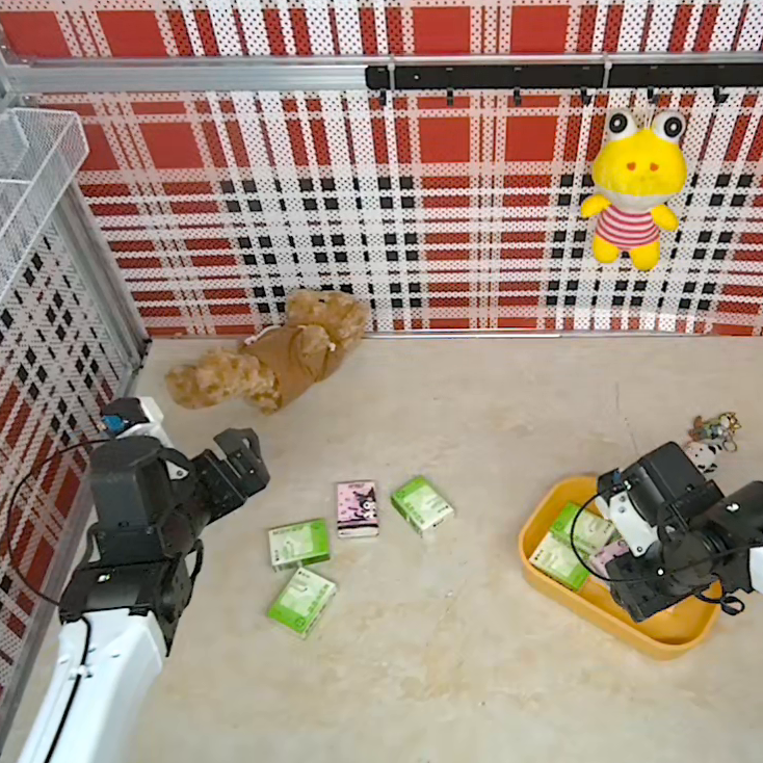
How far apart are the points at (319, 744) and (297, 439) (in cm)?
43.7
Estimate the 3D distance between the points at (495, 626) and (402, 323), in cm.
55.8
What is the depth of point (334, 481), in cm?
105.9
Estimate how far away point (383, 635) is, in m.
0.923
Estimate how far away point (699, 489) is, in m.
0.679
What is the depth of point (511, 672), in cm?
89.7
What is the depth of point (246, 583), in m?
0.977
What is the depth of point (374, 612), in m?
0.943
